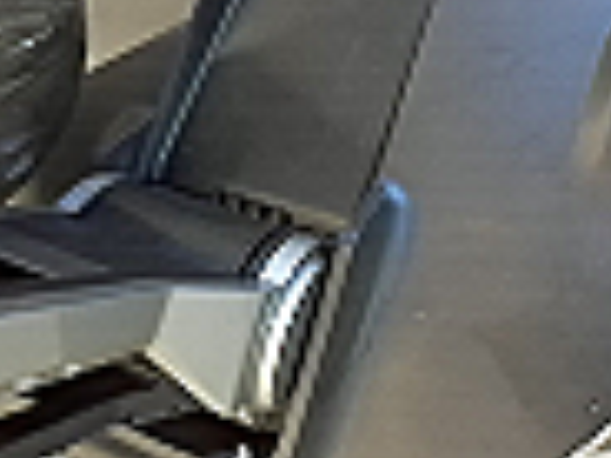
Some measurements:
Prompt: Do you think the point at (567, 29) or the point at (222, 401) is closer to the camera?
Response: The point at (222, 401).

Prompt: Can you tell how far the point at (607, 229) is from the camera?
Response: 37.2cm.

Prompt: Need depth of the point at (242, 189) from the camera.
Response: 47.7cm.

Prompt: What is the depth value of the point at (308, 408)?
Response: 39.0cm.

Prompt: If you stretched a string from the point at (508, 394) straight to the point at (607, 229), how long would it be?
Response: 12.4cm.

Prompt: What's the distance from my viewpoint to the point at (508, 394)?
Response: 37.8cm.

Prompt: Please report the distance between the lens and the point at (435, 23).
Response: 42.7cm.

